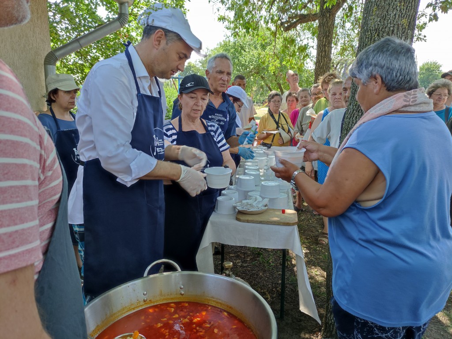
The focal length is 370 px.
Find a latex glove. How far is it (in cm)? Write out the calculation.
Pixel: (192, 180)
Edges: (180, 165), (202, 191)
Size in the image = √((202 - 180)² + (191 - 165)²) = 34 px
Actual size ≈ 13.3 cm
Distance = focal length × actual size / size in the image = 370 × 13.3 / 34 = 144.7 cm
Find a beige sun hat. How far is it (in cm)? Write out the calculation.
Pixel: (61, 82)
Edges: (45, 81), (79, 87)
Size in the image = √((79 - 45)² + (87 - 81)²) = 35 px
Actual size ≈ 20.0 cm
Distance = focal length × actual size / size in the image = 370 × 20.0 / 35 = 211.4 cm
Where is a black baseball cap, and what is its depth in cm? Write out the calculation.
Pixel: (193, 83)
Edges: (179, 86), (208, 83)
Size in the image = √((208 - 179)² + (86 - 83)²) = 29 px
Actual size ≈ 15.7 cm
Distance = focal length × actual size / size in the image = 370 × 15.7 / 29 = 200.3 cm
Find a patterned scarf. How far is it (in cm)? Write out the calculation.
Pixel: (393, 106)
Edges: (329, 165), (424, 93)
Size in the image = √((424 - 329)² + (165 - 93)²) = 119 px
Actual size ≈ 35.0 cm
Distance = focal length × actual size / size in the image = 370 × 35.0 / 119 = 108.8 cm
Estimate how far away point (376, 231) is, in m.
1.102
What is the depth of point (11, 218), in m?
0.615
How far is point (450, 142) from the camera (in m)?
1.101
